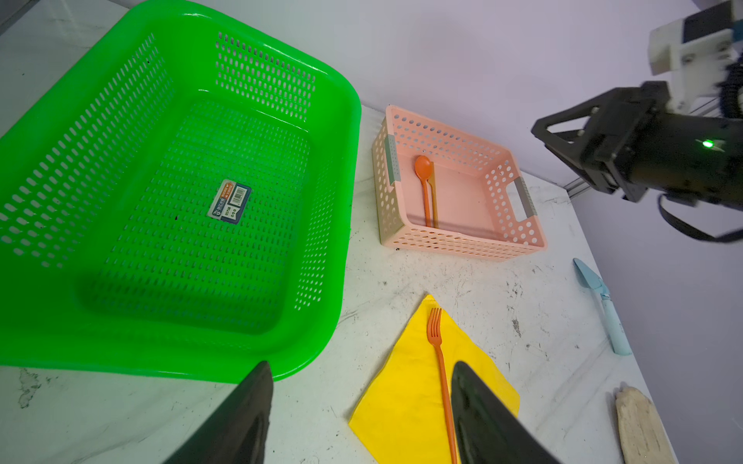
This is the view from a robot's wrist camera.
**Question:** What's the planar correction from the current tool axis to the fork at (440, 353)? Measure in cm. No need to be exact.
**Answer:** right: 11 cm / down: 22 cm

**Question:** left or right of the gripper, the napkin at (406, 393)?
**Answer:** right

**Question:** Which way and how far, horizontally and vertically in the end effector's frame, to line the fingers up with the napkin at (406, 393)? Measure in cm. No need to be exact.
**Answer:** right: 5 cm / down: 23 cm

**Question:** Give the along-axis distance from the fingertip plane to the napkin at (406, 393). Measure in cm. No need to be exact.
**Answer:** 14 cm

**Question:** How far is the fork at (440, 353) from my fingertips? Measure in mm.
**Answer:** 308 mm

